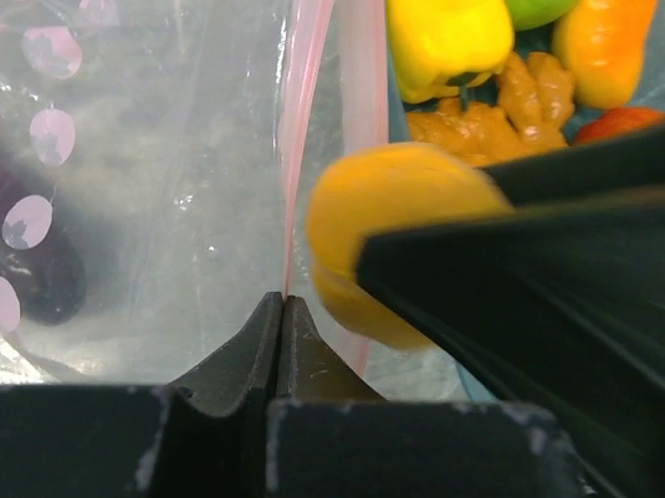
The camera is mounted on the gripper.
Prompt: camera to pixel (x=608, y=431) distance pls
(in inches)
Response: About 3.8in

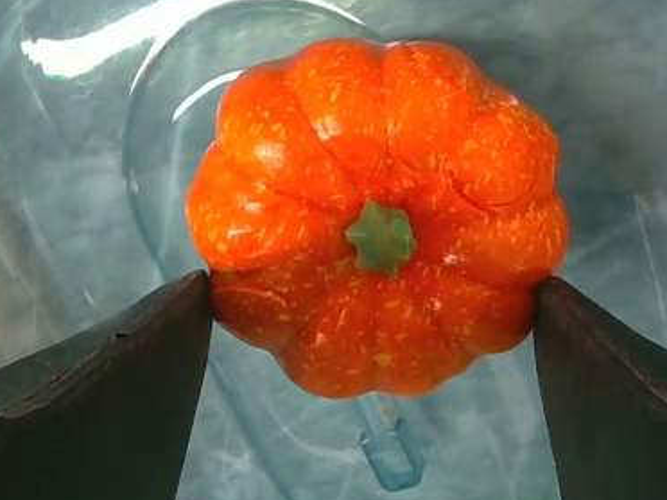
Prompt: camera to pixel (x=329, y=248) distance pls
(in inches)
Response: About 5.4in

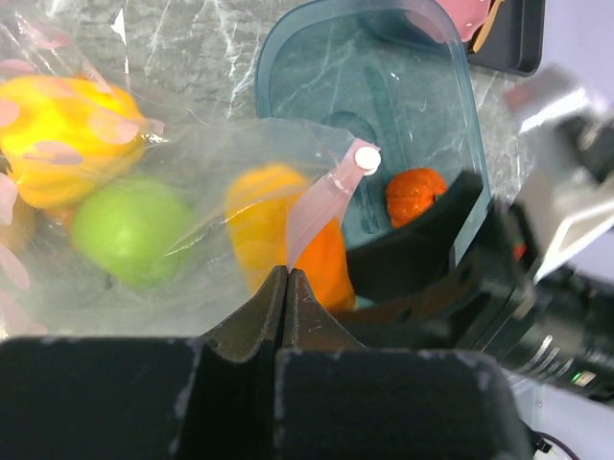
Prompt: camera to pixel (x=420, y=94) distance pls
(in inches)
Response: About 18.7in

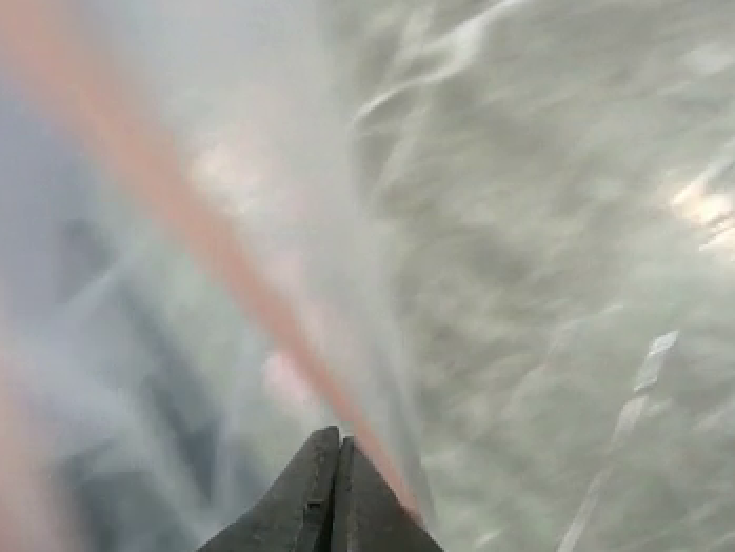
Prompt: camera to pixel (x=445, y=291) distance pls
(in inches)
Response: About 12.3in

